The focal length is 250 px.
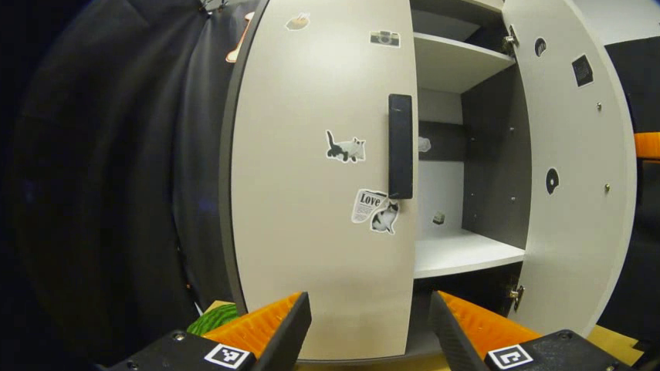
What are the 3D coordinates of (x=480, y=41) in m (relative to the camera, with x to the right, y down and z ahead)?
(0.341, -0.405, 0.415)

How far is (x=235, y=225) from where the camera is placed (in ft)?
0.964

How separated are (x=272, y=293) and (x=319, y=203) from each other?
15.5 cm

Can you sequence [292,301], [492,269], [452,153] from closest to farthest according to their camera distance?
[292,301] < [492,269] < [452,153]

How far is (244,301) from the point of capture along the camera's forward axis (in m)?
0.298

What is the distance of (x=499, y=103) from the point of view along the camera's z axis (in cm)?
40.3

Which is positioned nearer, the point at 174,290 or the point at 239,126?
the point at 239,126

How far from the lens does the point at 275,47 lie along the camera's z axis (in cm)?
28.9

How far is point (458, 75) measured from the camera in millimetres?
449

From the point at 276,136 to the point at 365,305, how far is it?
11.04 inches

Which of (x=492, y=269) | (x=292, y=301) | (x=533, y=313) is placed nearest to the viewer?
(x=292, y=301)

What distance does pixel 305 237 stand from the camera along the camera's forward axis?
298mm

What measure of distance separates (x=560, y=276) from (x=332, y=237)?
354 millimetres

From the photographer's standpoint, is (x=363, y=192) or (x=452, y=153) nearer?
(x=363, y=192)

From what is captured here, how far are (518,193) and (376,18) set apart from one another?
1.405 ft

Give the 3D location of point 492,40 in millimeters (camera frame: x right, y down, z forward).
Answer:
(340, -375, 366)

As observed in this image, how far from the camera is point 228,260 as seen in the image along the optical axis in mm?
292

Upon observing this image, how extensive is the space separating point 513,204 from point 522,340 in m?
0.418

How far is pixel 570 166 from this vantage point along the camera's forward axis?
0.223m

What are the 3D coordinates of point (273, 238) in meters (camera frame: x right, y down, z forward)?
(-0.072, 0.074, 0.297)

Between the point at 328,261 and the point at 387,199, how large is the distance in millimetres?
116

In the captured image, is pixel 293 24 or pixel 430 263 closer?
pixel 293 24

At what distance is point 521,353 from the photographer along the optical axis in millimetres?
47
